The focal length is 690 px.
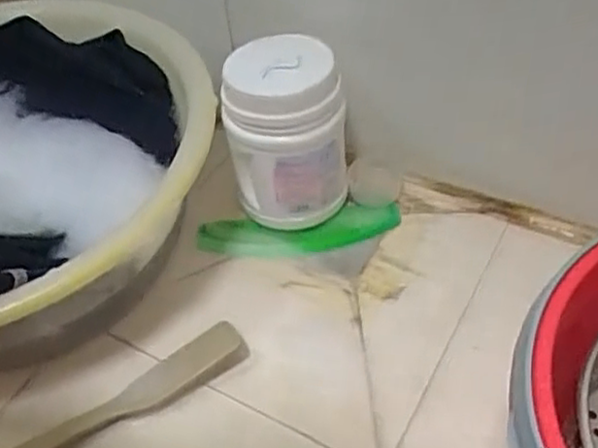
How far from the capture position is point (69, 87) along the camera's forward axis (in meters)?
0.698

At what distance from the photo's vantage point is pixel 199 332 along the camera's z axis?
0.604m

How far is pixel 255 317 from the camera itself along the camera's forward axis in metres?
0.616

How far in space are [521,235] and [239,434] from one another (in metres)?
0.306

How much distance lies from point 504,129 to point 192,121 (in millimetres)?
318

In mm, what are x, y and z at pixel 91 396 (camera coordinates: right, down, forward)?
(-172, 143, 563)

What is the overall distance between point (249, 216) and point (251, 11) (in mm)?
200

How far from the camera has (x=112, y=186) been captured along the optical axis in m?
0.632

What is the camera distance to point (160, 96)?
672mm

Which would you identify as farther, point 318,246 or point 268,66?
point 318,246

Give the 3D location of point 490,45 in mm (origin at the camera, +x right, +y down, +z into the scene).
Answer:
(162, -152, 590)

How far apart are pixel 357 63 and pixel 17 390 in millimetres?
419

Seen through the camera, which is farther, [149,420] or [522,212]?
[522,212]

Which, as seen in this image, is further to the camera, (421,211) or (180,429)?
(421,211)

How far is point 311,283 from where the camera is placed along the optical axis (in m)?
0.638

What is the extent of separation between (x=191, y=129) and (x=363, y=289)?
21.8 centimetres

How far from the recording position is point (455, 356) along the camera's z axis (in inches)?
22.21

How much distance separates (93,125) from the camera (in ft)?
2.156

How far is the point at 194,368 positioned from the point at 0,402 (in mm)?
170

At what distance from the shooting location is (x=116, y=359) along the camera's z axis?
1.935 feet

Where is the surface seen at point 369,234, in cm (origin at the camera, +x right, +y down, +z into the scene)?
(6.8, 1.0, 66.8)
